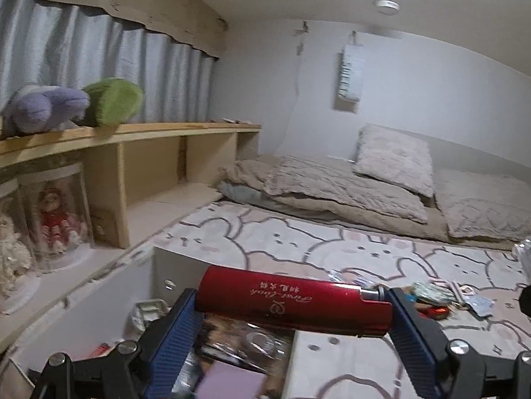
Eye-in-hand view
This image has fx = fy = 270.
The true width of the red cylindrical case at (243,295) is 2.0 centimeters.
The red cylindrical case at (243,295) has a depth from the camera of 10.3 centimeters.
